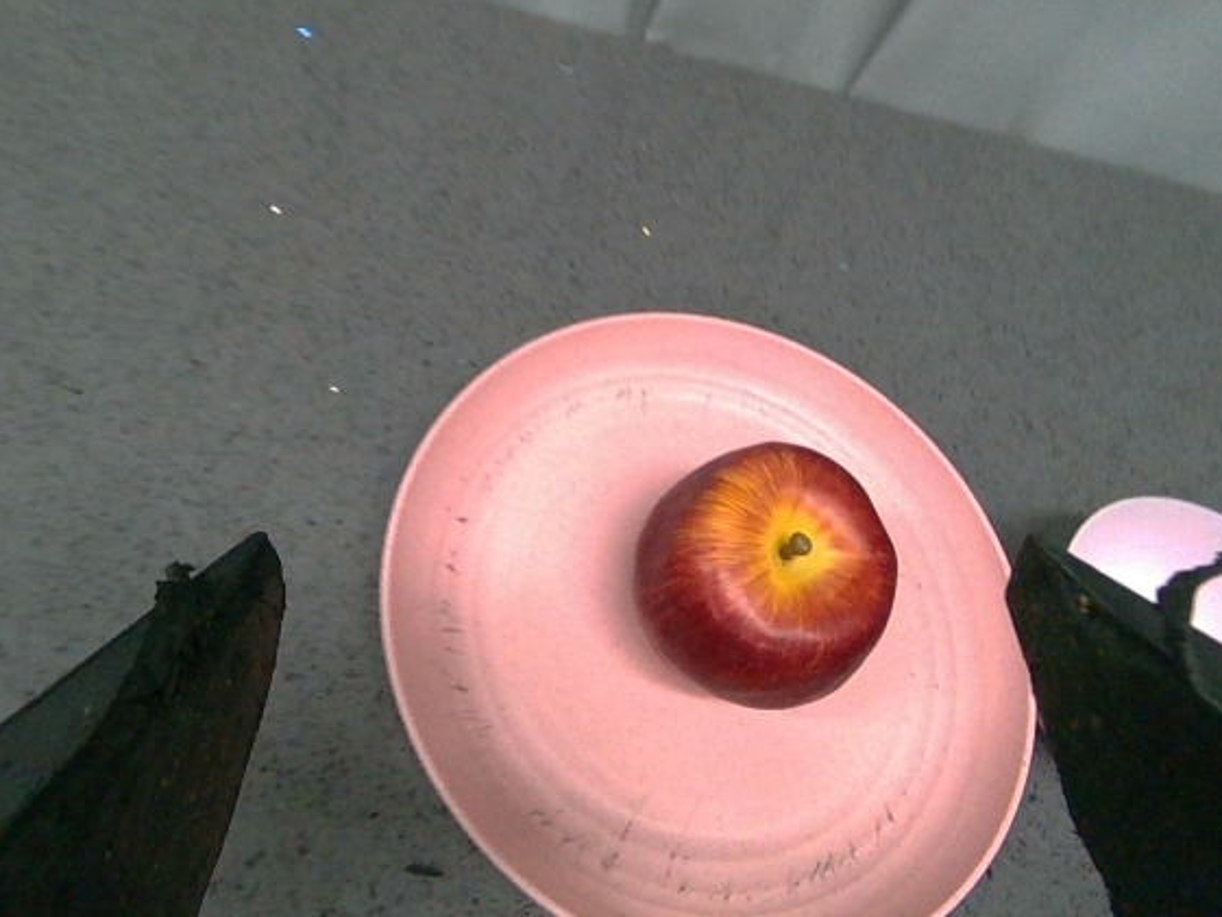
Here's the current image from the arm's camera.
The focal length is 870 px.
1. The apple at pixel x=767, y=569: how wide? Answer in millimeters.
Approximately 77 millimeters.
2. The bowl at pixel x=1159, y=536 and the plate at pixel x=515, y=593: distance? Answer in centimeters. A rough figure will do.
Approximately 25 centimeters.
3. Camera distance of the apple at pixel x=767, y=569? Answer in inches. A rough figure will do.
Approximately 10 inches.
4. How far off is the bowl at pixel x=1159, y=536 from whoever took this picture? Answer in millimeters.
Approximately 334 millimeters.
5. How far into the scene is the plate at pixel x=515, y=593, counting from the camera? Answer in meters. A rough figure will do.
Approximately 0.30 meters.
